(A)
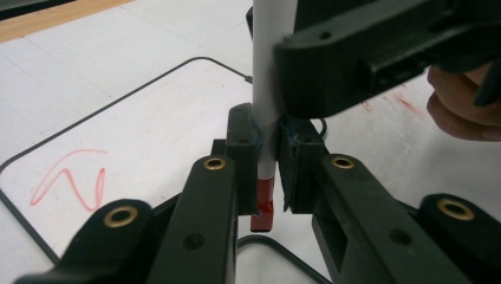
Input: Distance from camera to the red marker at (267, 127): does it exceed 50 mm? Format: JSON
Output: {"answer": true}
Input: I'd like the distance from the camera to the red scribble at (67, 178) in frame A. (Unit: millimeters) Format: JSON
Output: {"answer_mm": 170}
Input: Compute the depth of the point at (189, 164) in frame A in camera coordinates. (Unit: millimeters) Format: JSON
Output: {"answer_mm": 186}
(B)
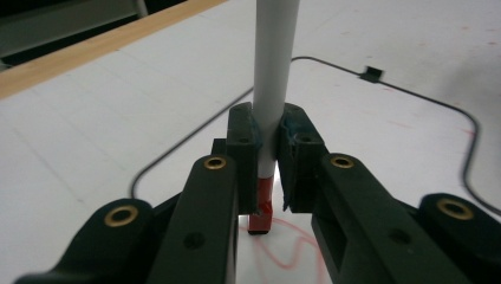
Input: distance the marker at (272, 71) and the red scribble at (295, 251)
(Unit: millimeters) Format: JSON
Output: {"answer_mm": 89}
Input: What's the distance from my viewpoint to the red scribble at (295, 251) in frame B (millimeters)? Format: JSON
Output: {"answer_mm": 127}
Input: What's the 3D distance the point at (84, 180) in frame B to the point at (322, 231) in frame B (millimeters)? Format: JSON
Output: {"answer_mm": 153}
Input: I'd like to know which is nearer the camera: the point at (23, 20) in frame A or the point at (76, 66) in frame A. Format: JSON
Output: {"answer": "point at (76, 66) in frame A"}
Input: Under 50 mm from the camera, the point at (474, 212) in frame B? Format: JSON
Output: {"answer": false}
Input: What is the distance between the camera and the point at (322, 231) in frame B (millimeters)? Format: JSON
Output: {"answer_mm": 80}
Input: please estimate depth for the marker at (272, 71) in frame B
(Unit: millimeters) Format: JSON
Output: {"answer_mm": 87}
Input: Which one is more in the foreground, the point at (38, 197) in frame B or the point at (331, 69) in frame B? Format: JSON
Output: {"answer": "point at (38, 197) in frame B"}
